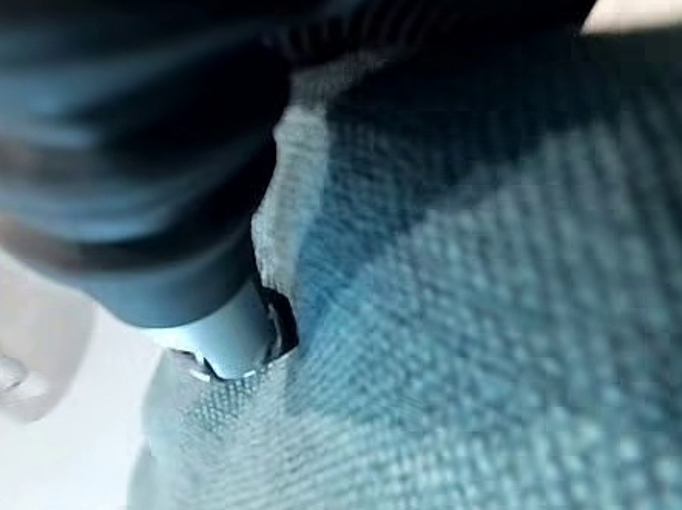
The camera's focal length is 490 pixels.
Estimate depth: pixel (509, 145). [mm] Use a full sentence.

Pixel (509, 145) appears at a camera distance of 80 mm.

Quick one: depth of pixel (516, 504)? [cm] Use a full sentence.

The range from the camera to pixel (516, 504) is 9.1 cm.

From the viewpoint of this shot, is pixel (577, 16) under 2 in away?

no

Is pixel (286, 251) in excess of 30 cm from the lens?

no

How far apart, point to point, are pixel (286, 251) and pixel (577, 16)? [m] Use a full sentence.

From pixel (286, 251) to pixel (577, 16) it is 0.070 m.

